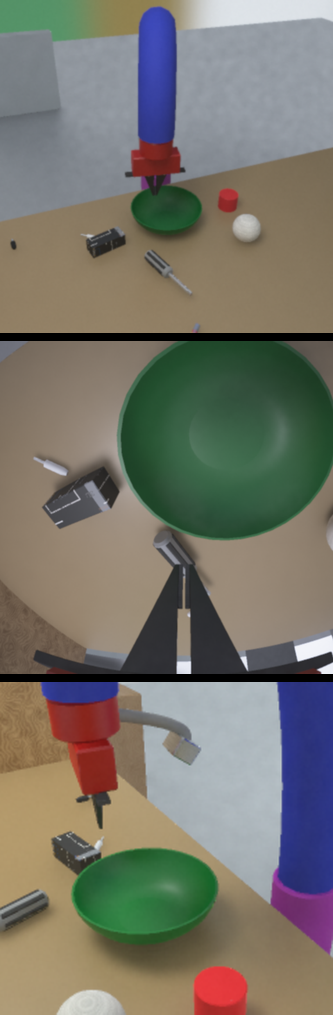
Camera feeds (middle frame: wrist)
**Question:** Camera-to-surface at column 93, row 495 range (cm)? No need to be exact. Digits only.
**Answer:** 20

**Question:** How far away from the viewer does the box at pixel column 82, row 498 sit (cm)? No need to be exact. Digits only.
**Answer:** 20

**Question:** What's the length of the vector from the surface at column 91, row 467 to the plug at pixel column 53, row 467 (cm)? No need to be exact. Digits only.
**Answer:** 5

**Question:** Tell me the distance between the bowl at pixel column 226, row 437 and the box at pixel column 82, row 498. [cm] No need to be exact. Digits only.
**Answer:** 15

